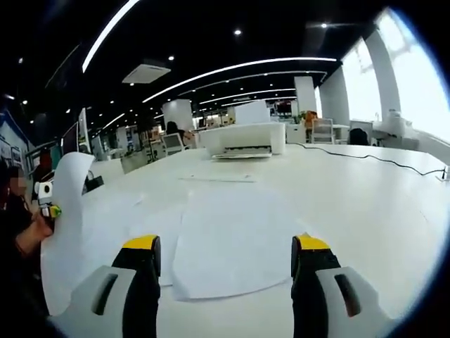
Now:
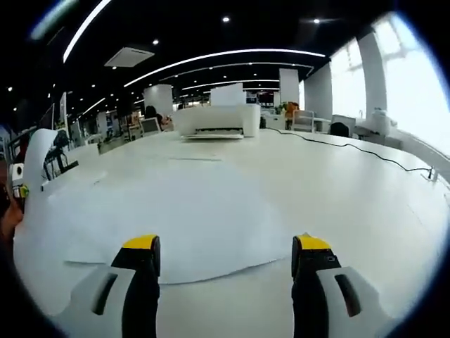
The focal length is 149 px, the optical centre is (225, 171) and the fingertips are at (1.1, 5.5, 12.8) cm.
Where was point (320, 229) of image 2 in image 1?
[338, 241]
